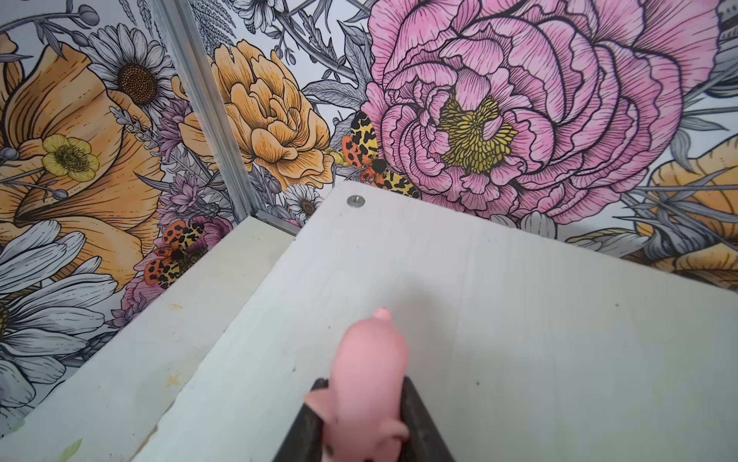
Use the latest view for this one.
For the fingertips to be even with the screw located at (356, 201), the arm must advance 10.7 centimetres.
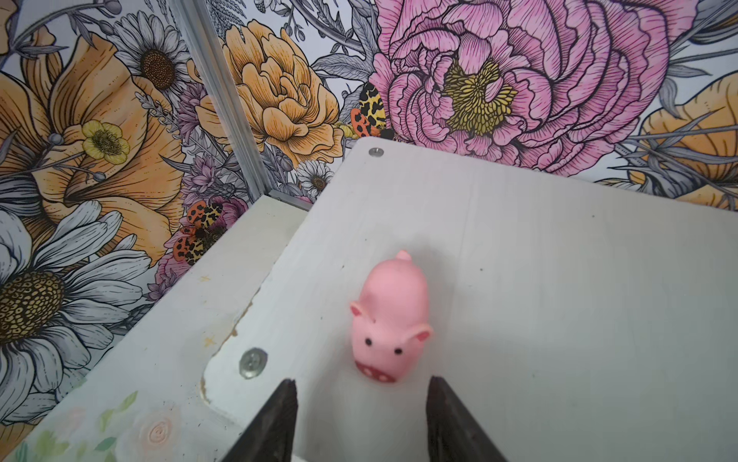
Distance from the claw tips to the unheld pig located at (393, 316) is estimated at 2.8 centimetres.
